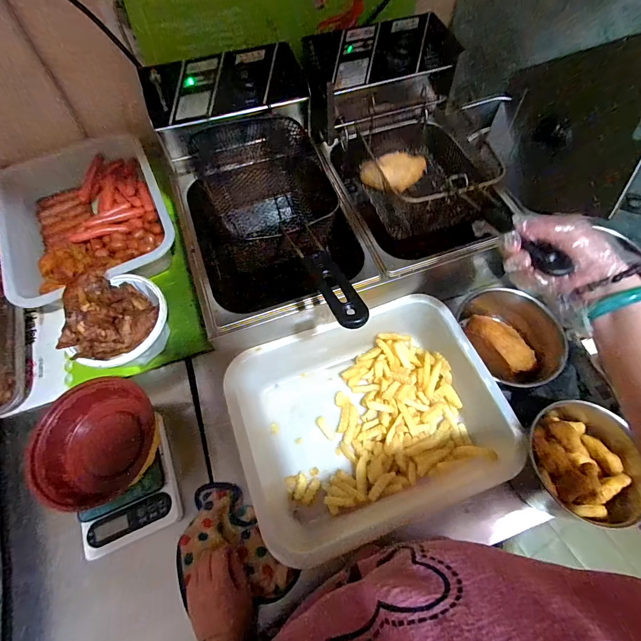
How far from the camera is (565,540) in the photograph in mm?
694

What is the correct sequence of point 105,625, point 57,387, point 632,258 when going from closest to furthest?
1. point 632,258
2. point 105,625
3. point 57,387

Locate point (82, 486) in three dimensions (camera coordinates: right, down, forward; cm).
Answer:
(-34.5, 24.1, 49.1)

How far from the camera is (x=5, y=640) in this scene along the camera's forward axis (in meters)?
0.450

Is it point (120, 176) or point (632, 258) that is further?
point (120, 176)

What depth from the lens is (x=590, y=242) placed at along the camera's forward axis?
341 mm

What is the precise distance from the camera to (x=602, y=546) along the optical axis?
659 mm

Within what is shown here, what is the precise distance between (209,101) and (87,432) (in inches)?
21.82

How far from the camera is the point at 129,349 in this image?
55.2 cm

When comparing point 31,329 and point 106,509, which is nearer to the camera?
point 106,509

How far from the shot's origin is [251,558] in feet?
1.543

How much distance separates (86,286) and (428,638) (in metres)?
0.573

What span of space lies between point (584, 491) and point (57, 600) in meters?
0.746

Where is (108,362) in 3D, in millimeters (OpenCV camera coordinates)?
(-336, 66, 539)

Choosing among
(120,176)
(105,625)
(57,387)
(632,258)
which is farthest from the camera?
(120,176)

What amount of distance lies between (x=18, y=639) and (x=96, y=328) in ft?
1.384

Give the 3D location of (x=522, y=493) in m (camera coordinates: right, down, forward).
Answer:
(0.306, 0.261, 0.514)

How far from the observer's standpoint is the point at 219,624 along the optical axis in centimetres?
42.9

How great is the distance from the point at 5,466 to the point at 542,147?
1060 millimetres

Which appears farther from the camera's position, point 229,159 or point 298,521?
point 229,159

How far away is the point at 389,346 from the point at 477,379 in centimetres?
14.8

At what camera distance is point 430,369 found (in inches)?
22.55

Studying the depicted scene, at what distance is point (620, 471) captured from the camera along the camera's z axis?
0.470 m
